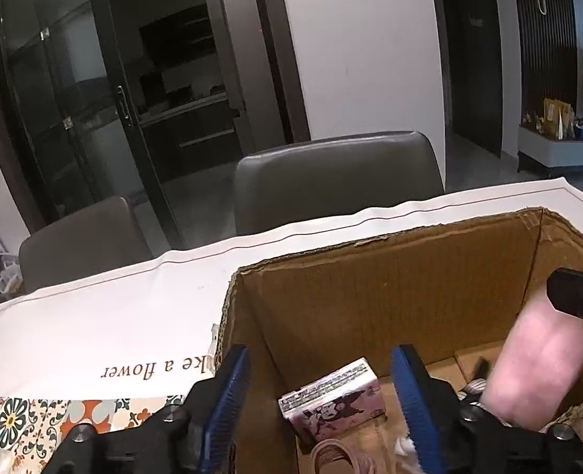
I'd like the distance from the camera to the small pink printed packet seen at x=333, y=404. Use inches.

8 inches

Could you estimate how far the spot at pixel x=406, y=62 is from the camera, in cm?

110 centimetres

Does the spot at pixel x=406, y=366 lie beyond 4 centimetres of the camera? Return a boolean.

True

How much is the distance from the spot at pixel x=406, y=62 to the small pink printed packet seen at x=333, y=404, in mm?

1277 millimetres

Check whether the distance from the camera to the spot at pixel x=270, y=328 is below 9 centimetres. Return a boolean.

False

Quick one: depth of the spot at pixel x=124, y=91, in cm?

117 centimetres

